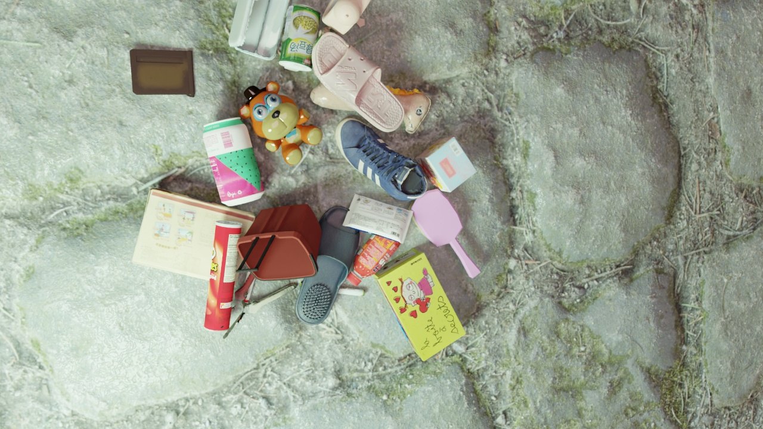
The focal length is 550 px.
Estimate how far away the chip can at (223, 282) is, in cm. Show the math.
Edges: (228, 220), (216, 331)
True size across the view ≈ 22.0 cm
Apparent size = sqrt((228 - 216)^2 + (331 - 220)^2) = 112 px
Depth = focal length * true size / apparent size = 550 * 22.0 / 112 = 108.0 cm
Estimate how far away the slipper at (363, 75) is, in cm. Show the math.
Edges: (313, 46), (403, 118)
True size across the view ≈ 23.0 cm
Apparent size = sqrt((403 - 313)^2 + (118 - 46)^2) = 115 px
Depth = focal length * true size / apparent size = 550 * 23.0 / 115 = 110.0 cm
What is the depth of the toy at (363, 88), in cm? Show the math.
Edges: (311, 52), (418, 127)
True size across the view ≈ 27.7 cm
Apparent size = sqrt((418 - 311)^2 + (127 - 52)^2) = 131 px
Depth = focal length * true size / apparent size = 550 * 27.7 / 131 = 116.3 cm
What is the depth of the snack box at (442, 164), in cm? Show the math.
Edges: (432, 145), (459, 185)
True size across the view ≈ 10.7 cm
Apparent size = sqrt((459 - 432)^2 + (185 - 145)^2) = 48 px
Depth = focal length * true size / apparent size = 550 * 10.7 / 48 = 122.6 cm
